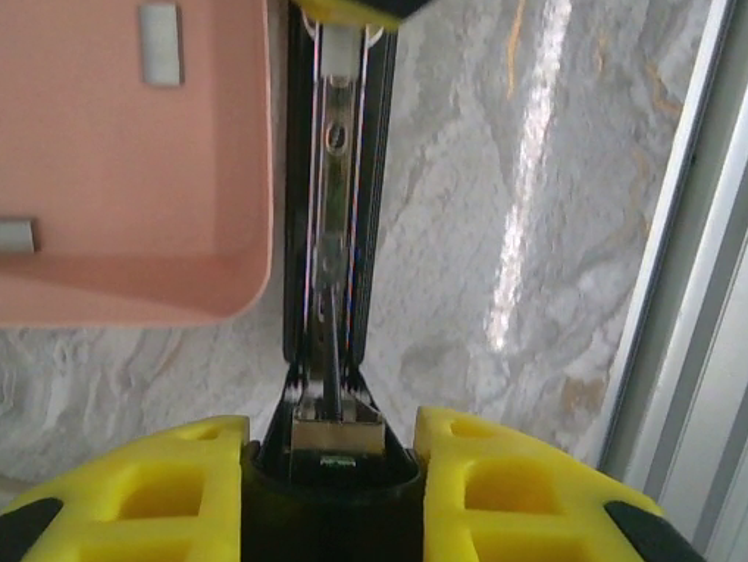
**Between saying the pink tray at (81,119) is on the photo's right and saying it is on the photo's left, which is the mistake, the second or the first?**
the first

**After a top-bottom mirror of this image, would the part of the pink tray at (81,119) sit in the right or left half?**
left

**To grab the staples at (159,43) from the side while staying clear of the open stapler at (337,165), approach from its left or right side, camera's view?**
left

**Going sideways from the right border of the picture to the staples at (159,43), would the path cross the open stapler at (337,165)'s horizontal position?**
yes

